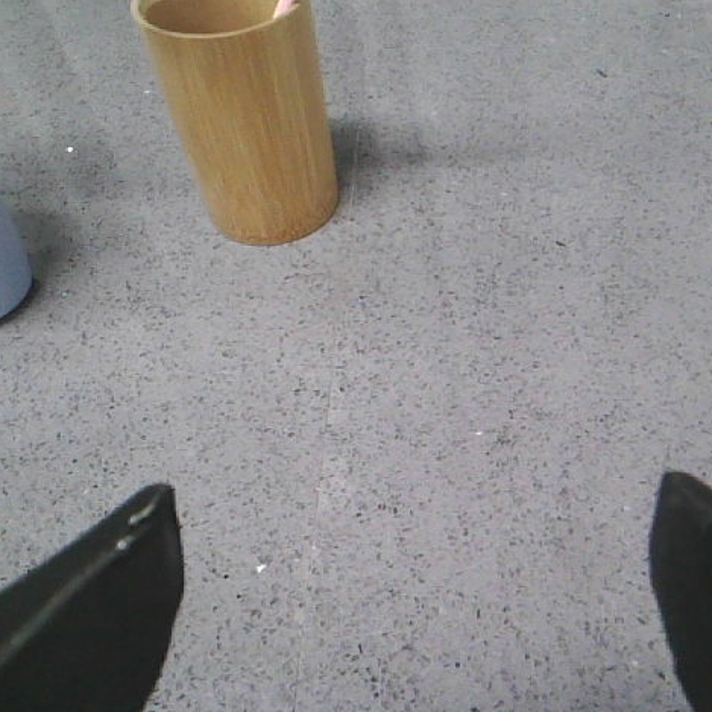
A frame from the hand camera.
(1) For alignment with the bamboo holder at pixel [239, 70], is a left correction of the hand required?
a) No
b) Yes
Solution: b) Yes
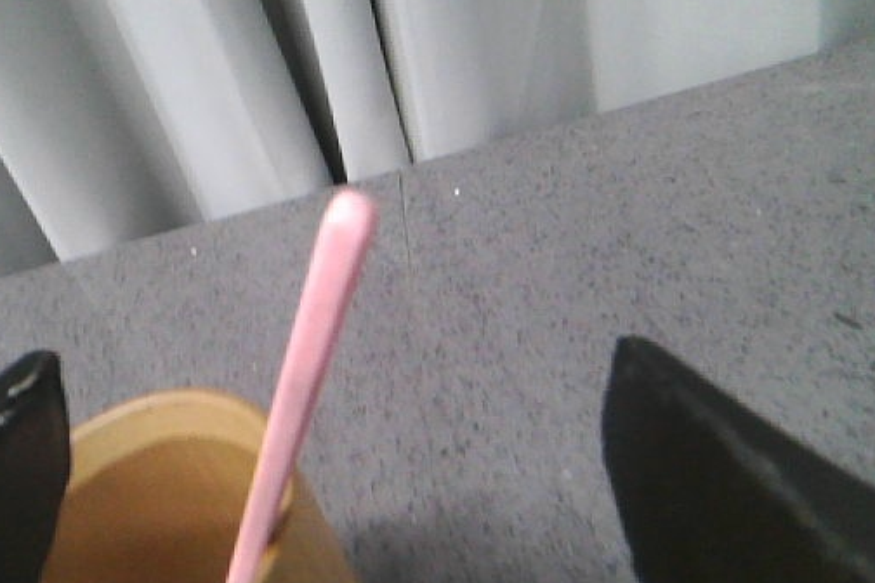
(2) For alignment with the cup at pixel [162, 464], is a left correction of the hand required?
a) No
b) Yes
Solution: b) Yes
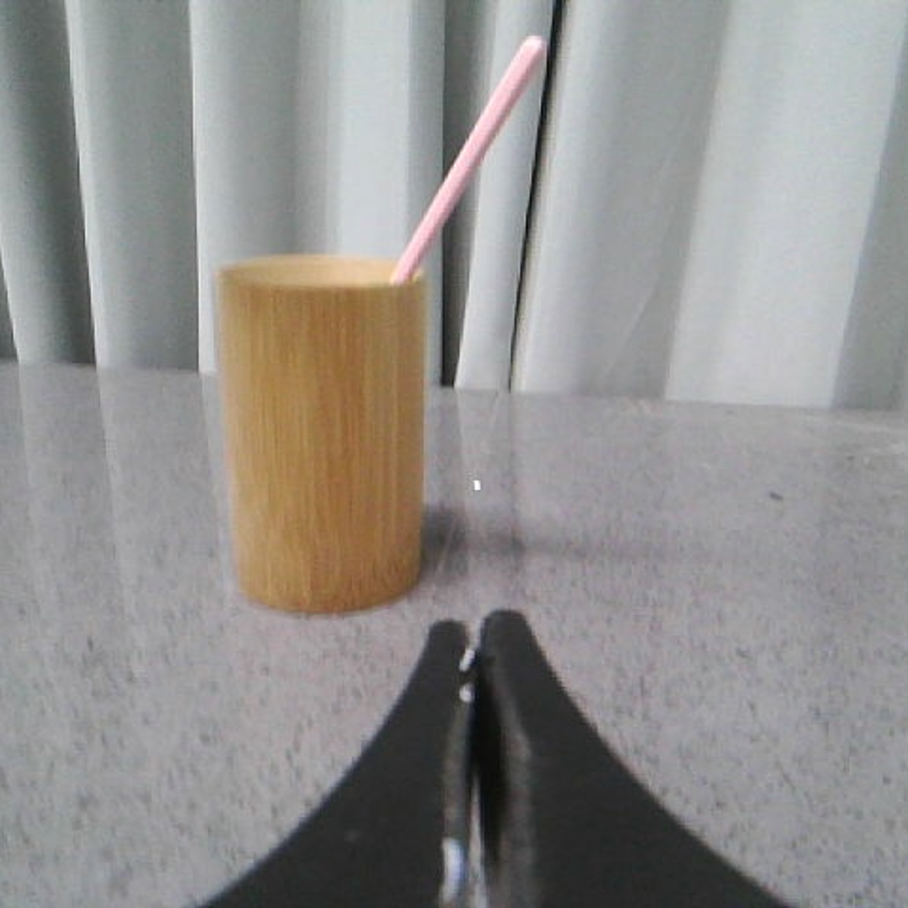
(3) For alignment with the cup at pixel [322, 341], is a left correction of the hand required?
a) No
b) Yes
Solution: b) Yes
